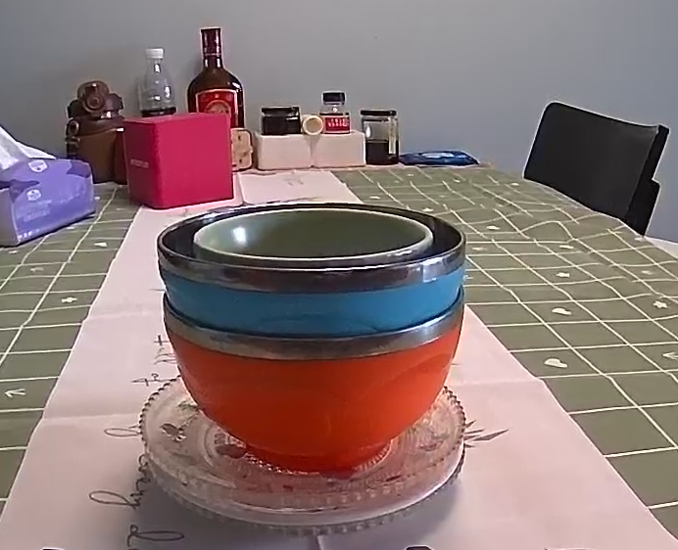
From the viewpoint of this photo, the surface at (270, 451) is 291 millimetres away.
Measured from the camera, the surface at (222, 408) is 279 millimetres away.
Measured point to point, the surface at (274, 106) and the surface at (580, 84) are 622 millimetres apart.
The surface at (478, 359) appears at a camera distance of 472 millimetres.
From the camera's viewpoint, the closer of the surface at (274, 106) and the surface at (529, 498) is the surface at (529, 498).
